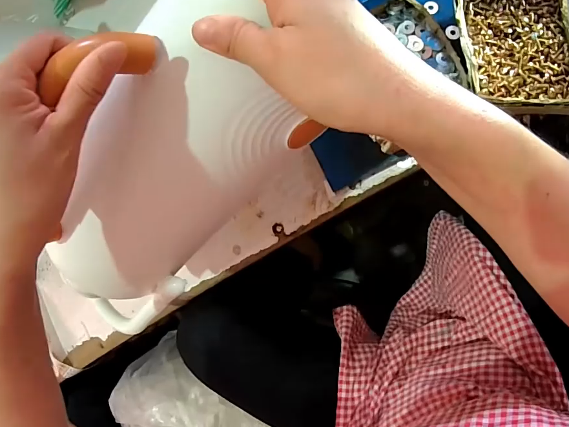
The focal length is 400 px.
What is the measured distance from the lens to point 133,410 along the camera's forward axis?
24.63 inches

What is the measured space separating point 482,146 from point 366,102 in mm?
56

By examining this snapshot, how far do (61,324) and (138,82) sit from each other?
782 millimetres

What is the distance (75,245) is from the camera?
292 mm

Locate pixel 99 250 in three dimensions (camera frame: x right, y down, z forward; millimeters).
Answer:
(-145, 23, 288)

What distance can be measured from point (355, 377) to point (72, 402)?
2.755ft

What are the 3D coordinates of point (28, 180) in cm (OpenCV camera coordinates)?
(-12.0, -2.2, 16.0)

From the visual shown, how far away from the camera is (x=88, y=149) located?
0.244 m

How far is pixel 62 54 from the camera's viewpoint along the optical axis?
6.67 inches

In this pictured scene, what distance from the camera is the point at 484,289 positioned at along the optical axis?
1.347 ft

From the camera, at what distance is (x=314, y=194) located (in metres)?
0.435

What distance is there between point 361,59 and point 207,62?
92 mm

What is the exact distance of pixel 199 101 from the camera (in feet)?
0.726

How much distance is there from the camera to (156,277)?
33.9 cm

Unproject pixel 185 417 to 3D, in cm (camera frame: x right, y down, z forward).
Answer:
(-16.7, 32.6, 57.4)

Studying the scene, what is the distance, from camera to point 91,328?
70.7 centimetres
